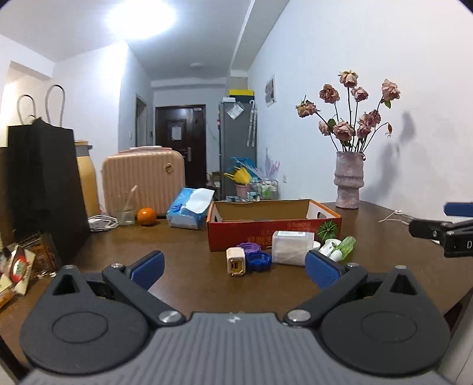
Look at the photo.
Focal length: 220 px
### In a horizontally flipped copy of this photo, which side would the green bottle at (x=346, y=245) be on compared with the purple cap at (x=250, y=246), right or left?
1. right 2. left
2.

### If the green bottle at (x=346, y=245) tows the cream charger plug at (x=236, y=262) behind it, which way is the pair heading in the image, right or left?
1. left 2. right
2.

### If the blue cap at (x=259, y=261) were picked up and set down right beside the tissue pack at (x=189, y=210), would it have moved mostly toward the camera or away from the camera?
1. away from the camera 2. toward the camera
1.

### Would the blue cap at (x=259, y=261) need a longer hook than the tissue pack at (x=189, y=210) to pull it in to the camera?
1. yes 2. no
2.

